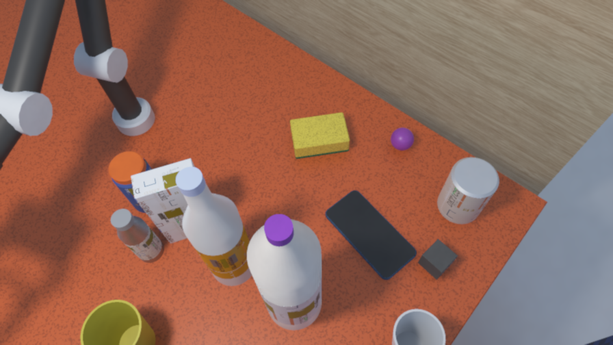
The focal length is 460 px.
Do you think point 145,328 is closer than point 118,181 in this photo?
Yes

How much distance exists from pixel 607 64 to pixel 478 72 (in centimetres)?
28.2

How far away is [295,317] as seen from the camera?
0.643 meters

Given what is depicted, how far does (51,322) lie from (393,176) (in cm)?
62.7

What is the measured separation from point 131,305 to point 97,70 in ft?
1.264

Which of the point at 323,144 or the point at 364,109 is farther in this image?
the point at 364,109

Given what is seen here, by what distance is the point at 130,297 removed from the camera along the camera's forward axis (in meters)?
0.756

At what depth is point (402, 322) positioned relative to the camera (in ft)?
2.174

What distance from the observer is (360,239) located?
0.785 m

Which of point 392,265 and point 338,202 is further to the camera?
point 338,202

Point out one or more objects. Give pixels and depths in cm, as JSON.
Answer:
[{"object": "sponge", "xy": [319, 135], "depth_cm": 85.6}, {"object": "can", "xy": [467, 189], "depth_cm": 71.2}, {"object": "ball", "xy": [402, 139], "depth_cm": 84.6}, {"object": "bottle", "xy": [137, 235], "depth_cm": 69.9}]

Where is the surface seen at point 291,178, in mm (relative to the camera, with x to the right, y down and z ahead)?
(-27, 11, 857)

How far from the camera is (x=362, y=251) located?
30.50 inches

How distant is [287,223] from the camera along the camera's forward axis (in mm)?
476

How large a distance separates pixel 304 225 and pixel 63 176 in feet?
1.851

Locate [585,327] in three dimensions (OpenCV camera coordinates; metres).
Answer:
(0.926, 0.515, 1.528)

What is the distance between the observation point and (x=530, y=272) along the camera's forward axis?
1.625 metres

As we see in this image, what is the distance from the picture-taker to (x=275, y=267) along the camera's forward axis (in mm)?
503
